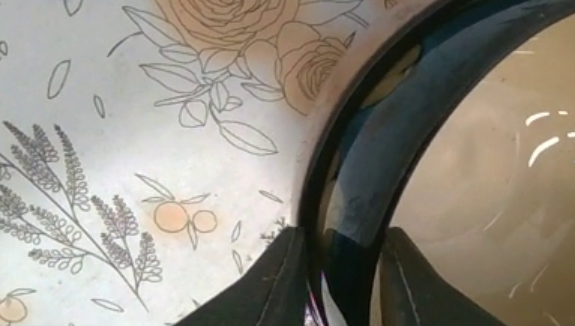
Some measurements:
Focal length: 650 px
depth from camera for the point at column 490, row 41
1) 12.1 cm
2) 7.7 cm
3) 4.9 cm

1)

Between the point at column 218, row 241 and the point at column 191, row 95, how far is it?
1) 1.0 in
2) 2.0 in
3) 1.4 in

2)

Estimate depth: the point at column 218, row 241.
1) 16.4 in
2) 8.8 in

2)

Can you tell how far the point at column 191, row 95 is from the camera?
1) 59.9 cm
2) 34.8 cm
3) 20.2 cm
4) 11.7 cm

3)

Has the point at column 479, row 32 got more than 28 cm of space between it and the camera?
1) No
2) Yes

1)

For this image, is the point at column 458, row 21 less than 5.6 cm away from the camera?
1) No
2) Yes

1)

